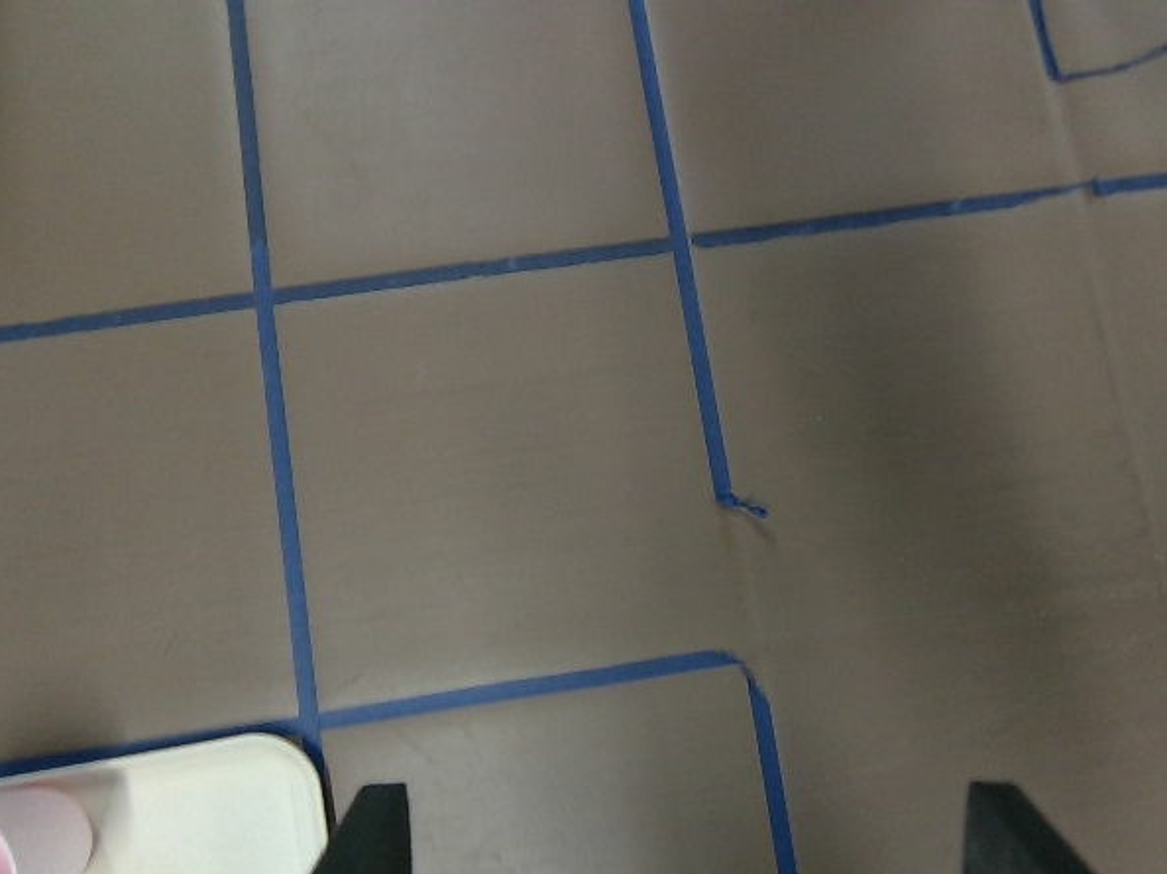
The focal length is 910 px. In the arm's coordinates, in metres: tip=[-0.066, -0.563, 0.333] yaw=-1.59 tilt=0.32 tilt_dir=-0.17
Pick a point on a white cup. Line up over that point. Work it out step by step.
White cup: at (42, 833)
Where the gripper would land: (625, 705)
Offset right in the picture ≈ -0.278 m
Offset up in the picture ≈ -0.052 m
Picture right, in the arm's axes = (cos(yaw), sin(yaw)) = (cos(-1.59), sin(-1.59)) = (-0.019, -1.000)
Picture up, in the arm's axes = (-sin(yaw), cos(yaw)) = (1.000, -0.019)
Move = offset right × picture right + offset up × picture up = -0.278 × (-0.019, -1.000) + (-0.052) × (1.000, -0.019) = (-0.047, 0.279) m
Goal = tip + move = (-0.066, -0.563) + (-0.047, 0.279) = (-0.113, -0.284) m
Length of the move = √((-0.047)² + 0.279²) = 0.283 m
Lined up to begin with (within 0.02 m)? 0.283 ≥ 0.02, so no
